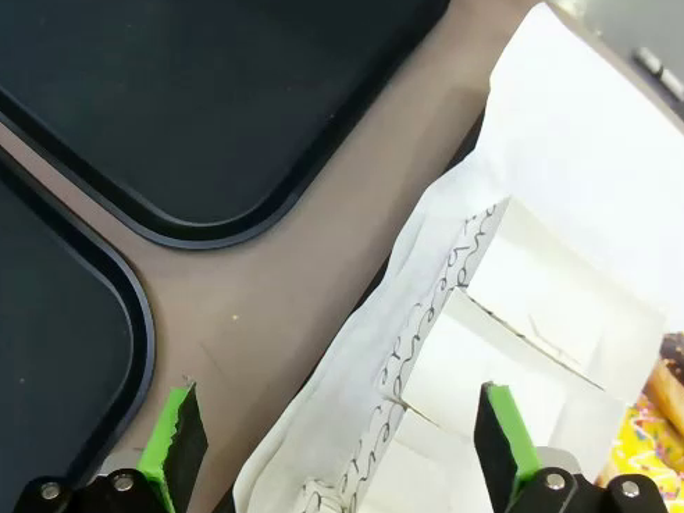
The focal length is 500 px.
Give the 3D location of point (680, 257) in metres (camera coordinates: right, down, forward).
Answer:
(0.205, 0.001, 0.257)

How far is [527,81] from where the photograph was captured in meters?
0.247

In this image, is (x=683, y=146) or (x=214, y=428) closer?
(x=214, y=428)

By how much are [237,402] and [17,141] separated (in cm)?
19.1

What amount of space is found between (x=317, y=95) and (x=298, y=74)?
1.7cm

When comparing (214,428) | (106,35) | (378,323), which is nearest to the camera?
(378,323)

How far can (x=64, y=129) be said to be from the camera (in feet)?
0.802

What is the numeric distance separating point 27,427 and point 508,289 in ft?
0.809

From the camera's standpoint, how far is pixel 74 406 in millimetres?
222

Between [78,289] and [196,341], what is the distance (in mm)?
68

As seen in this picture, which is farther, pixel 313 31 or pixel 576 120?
pixel 313 31

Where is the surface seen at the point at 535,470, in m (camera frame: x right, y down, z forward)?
(0.041, 0.045, 0.094)

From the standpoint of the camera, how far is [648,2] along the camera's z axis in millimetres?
1409

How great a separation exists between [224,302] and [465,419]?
0.417 ft

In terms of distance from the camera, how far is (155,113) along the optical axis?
0.253 metres

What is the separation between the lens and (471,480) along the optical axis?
0.196m

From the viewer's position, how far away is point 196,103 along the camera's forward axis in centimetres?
25.7

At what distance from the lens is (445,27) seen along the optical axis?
0.951ft

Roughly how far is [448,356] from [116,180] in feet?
0.612

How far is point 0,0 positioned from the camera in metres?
0.250

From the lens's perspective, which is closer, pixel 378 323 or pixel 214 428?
pixel 378 323

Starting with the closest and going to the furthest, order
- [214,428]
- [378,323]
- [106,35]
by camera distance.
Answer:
[378,323], [214,428], [106,35]

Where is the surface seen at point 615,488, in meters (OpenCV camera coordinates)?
(0.056, 0.047, 0.084)
